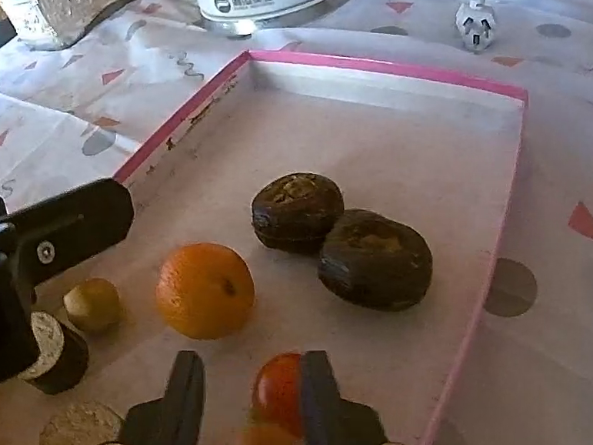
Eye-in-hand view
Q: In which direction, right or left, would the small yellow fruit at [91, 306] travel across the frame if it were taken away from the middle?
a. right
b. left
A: b
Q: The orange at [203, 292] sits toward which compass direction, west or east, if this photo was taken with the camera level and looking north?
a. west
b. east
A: a
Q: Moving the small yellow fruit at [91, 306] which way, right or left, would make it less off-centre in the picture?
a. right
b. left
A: a
